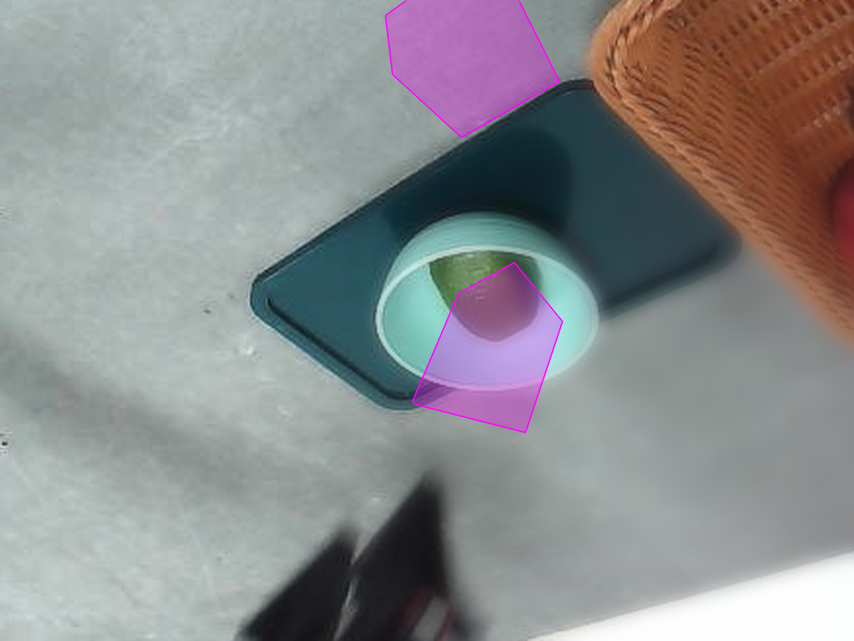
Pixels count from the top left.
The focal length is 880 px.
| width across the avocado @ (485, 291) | 56mm. |
